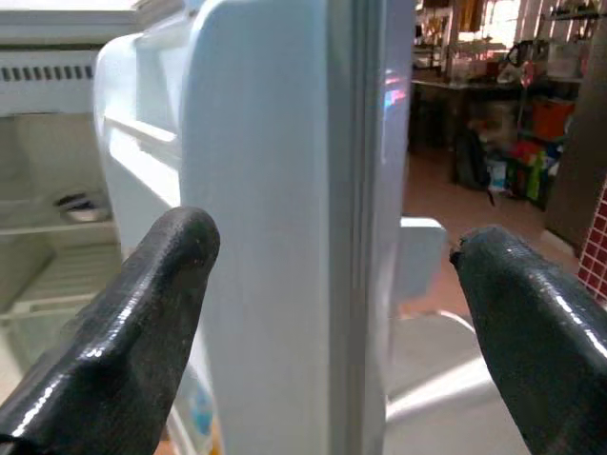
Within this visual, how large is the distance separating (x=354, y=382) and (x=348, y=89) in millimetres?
187

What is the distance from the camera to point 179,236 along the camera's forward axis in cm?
8.4

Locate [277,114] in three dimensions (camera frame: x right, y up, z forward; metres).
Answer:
(-0.013, 0.057, 0.193)

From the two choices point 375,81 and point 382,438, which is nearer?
point 375,81

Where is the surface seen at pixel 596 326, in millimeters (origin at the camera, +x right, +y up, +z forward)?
(48, -16, 62)

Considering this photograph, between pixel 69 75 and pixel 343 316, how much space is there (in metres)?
0.624

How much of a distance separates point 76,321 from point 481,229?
9.0 centimetres

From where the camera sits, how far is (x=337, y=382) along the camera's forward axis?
0.261m

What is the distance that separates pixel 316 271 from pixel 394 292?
4.9 cm

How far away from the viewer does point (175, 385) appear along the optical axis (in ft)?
0.252

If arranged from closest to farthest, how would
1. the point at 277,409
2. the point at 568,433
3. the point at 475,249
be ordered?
the point at 568,433 → the point at 475,249 → the point at 277,409

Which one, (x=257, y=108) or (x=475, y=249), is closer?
(x=475, y=249)

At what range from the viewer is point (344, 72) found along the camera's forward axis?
0.185 m

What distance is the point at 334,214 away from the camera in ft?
0.706

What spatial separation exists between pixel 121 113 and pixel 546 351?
498 mm

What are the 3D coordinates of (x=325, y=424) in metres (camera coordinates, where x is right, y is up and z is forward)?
(0.016, -0.142, 0.276)

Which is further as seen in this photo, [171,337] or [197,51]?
[197,51]

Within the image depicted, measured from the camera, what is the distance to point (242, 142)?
0.634 feet

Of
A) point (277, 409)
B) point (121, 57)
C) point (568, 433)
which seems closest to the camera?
point (568, 433)

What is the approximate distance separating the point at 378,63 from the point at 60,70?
2.058 feet

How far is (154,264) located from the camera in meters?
0.072

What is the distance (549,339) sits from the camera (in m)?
0.066

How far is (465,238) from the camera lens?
10.0 centimetres
